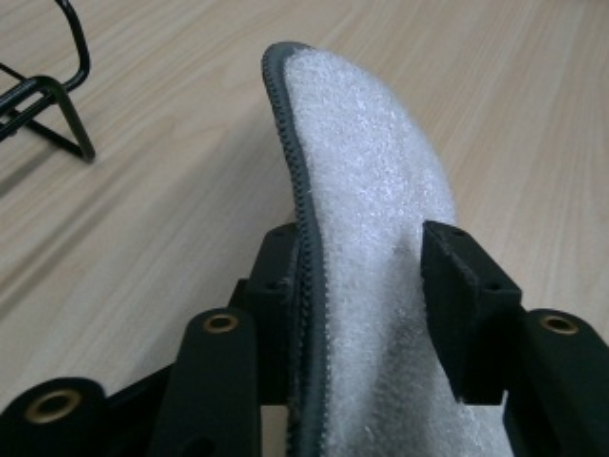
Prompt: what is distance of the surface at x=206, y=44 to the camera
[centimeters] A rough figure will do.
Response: Approx. 21 cm.

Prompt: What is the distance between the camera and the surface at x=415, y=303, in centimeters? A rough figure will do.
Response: Approx. 11 cm.

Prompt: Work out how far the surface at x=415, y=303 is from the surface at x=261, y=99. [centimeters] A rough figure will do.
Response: Approx. 13 cm.

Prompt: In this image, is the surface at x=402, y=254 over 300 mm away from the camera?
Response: No.

